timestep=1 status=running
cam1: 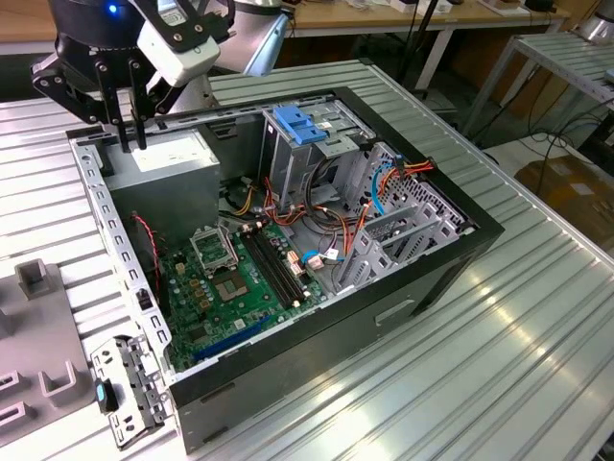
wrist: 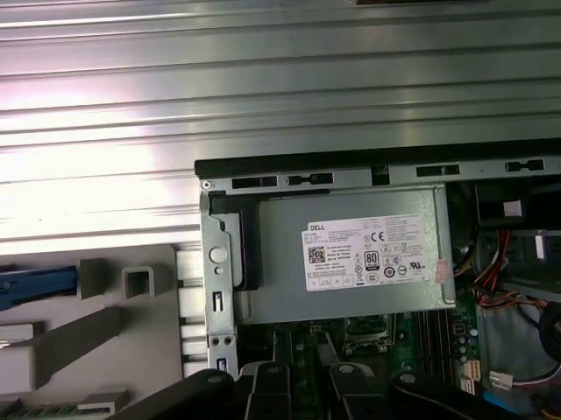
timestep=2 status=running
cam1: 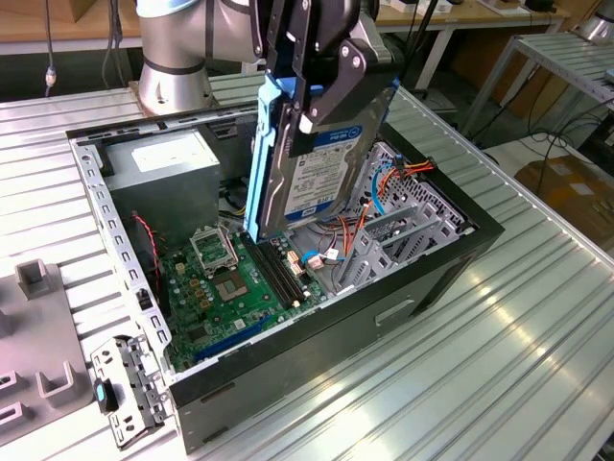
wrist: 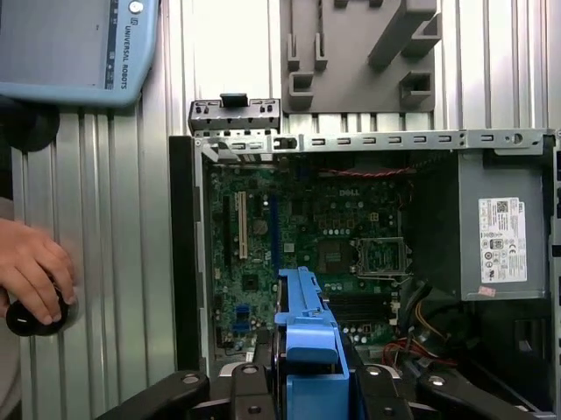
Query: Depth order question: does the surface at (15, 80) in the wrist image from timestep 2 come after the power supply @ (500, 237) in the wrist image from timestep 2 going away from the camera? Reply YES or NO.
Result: YES
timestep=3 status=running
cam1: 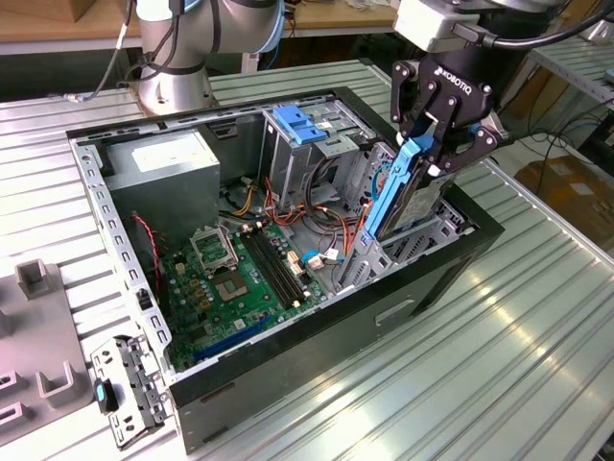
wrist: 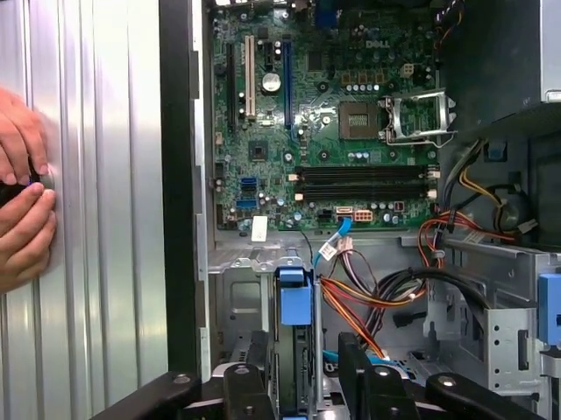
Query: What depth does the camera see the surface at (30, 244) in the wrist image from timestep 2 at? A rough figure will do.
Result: Relative to the camera, the surface at (30, 244) in the wrist image from timestep 2 sits at a depth of 429 mm.
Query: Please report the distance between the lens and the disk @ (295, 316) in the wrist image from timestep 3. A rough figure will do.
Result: In camera coordinates, the disk @ (295, 316) in the wrist image from timestep 3 has a depth of 241 mm.
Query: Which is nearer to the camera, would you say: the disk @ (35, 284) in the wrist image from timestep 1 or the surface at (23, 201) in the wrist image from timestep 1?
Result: Depth-wise, of the disk @ (35, 284) in the wrist image from timestep 1 and the surface at (23, 201) in the wrist image from timestep 1, the nearer is the disk @ (35, 284) in the wrist image from timestep 1.
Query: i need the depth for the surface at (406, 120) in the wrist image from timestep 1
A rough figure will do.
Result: The surface at (406, 120) in the wrist image from timestep 1 appears at a camera distance of 384 mm.
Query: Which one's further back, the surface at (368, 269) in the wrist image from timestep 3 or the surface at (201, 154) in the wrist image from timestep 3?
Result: When the surface at (368, 269) in the wrist image from timestep 3 and the surface at (201, 154) in the wrist image from timestep 3 are compared by camera distance, the farther is the surface at (368, 269) in the wrist image from timestep 3.
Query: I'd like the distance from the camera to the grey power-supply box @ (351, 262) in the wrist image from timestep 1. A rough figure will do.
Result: The z-distance from the camera to the grey power-supply box @ (351, 262) in the wrist image from timestep 1 is 216 mm.
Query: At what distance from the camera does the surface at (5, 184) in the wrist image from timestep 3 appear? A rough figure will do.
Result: Judging by eye, the surface at (5, 184) in the wrist image from timestep 3 is 348 mm from the camera.
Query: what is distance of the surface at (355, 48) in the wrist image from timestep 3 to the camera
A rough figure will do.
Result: The camera sees the surface at (355, 48) in the wrist image from timestep 3 at a depth of 376 mm.
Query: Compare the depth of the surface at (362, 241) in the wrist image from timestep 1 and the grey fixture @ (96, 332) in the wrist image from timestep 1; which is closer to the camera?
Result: Between the surface at (362, 241) in the wrist image from timestep 1 and the grey fixture @ (96, 332) in the wrist image from timestep 1, the one more in the foreground is the surface at (362, 241) in the wrist image from timestep 1.
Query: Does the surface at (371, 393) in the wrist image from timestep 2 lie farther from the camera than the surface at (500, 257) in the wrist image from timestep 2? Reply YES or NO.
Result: NO
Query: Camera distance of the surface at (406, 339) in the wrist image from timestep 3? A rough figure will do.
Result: The distance from the camera to the surface at (406, 339) in the wrist image from timestep 3 is 398 mm.
